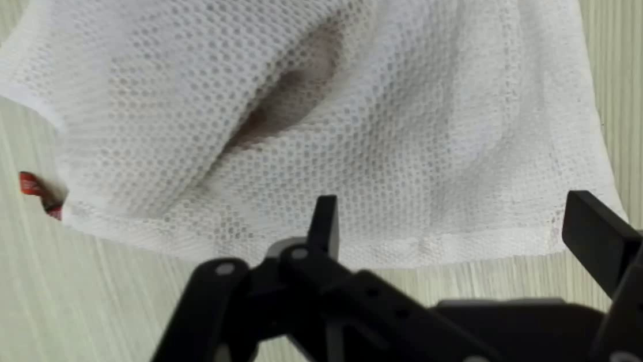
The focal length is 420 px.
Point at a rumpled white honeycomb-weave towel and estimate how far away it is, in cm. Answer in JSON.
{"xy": [369, 126], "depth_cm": 21.4}
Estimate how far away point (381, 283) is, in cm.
9.5
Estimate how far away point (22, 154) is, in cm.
25.7
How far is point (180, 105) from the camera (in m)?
0.194
